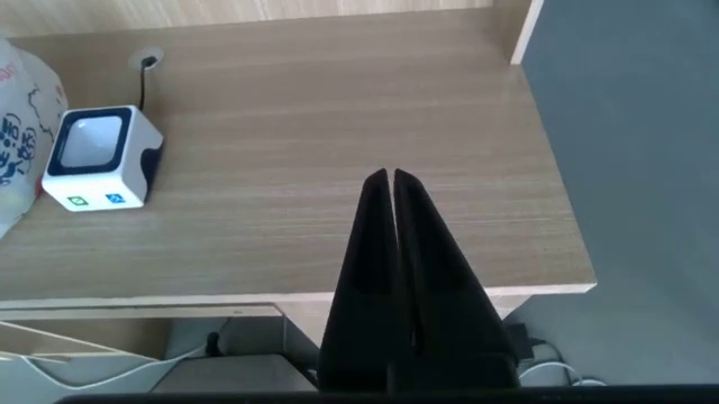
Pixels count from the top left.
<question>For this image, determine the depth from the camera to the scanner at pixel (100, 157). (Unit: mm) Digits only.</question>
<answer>412</answer>
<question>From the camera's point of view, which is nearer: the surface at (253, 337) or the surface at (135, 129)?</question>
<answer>surface at (135, 129)</answer>
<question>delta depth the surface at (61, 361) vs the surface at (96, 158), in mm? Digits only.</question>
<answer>620</answer>
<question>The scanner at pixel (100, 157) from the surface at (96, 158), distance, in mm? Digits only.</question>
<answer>5</answer>
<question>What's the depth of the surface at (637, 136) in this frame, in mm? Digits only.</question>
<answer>1365</answer>
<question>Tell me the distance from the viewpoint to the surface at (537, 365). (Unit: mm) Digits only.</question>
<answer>990</answer>
